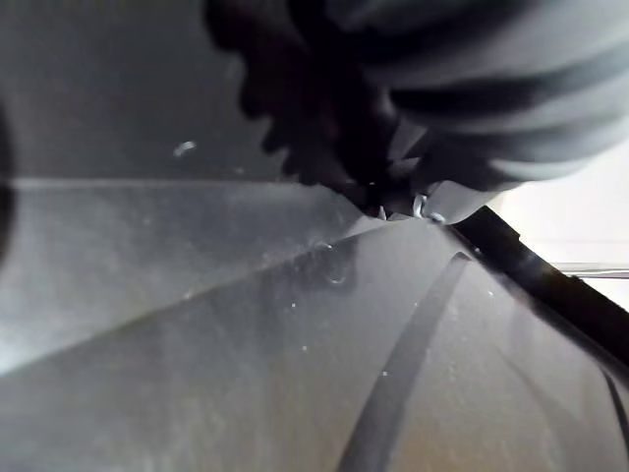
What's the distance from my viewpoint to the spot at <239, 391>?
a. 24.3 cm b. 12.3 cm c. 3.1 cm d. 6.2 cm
d
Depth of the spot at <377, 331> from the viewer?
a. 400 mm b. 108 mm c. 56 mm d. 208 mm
b
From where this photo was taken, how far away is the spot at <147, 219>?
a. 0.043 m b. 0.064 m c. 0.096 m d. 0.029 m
b
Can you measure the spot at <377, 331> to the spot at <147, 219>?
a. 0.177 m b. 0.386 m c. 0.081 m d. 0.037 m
c
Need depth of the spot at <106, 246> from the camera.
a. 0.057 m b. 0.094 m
a
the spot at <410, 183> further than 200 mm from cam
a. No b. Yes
a
